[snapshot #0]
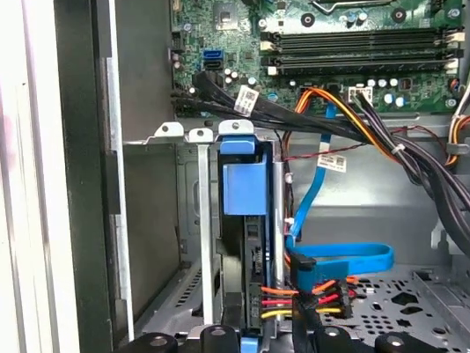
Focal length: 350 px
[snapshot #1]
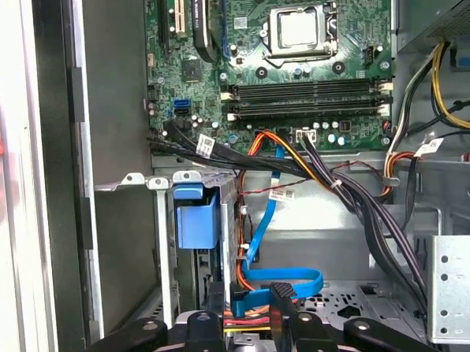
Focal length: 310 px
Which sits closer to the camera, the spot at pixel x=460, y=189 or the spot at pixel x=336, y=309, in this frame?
The spot at pixel x=460, y=189.

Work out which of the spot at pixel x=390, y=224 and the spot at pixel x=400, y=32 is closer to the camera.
The spot at pixel x=390, y=224.

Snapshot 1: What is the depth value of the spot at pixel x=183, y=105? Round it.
32 cm.

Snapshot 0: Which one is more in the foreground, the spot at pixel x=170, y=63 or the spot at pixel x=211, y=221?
The spot at pixel x=211, y=221.

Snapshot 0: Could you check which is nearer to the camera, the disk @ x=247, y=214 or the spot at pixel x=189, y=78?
The disk @ x=247, y=214.

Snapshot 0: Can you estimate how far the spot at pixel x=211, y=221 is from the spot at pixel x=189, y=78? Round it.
17 cm.

